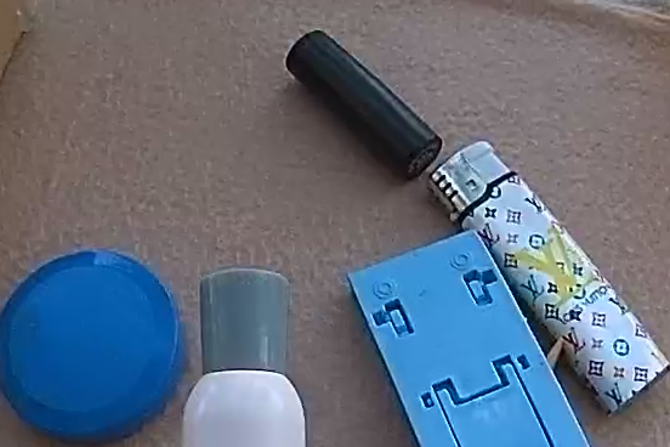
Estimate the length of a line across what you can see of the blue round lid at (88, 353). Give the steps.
Actual span ≈ 5.0 cm
Edge pixels: (88, 250), (88, 441)
Span in the image = 441 − 250 = 191 px
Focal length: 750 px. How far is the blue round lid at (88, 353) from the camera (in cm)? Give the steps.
Depth = focal length × actual span / span in the image = 750 × 5.0 / 191 = 19.6 cm
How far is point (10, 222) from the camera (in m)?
0.22
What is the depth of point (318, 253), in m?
0.20
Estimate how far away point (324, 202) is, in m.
0.21
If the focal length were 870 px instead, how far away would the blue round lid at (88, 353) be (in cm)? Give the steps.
Depth = focal length × actual span / span in the image = 870 × 5.0 / 191 = 22.8 cm
